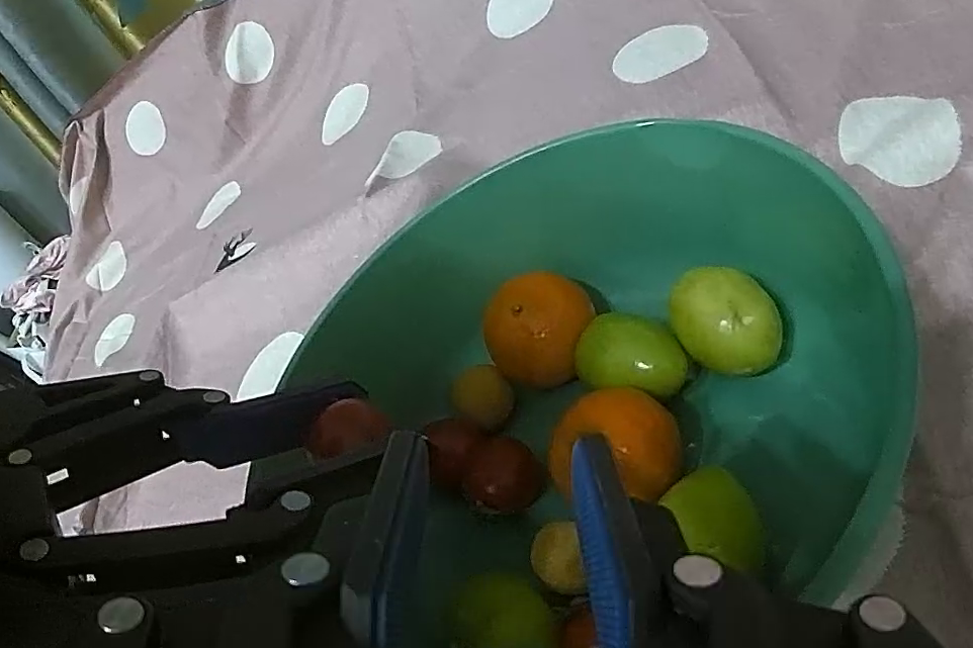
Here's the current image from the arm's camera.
Edge to edge, how wide is the orange at [536, 317]? No need to be exact.
Approximately 4 centimeters.

Give me the direct distance from the orange at [536, 317] to the green bowl at [620, 208]. No need to be exact.
Approximately 5 centimeters.

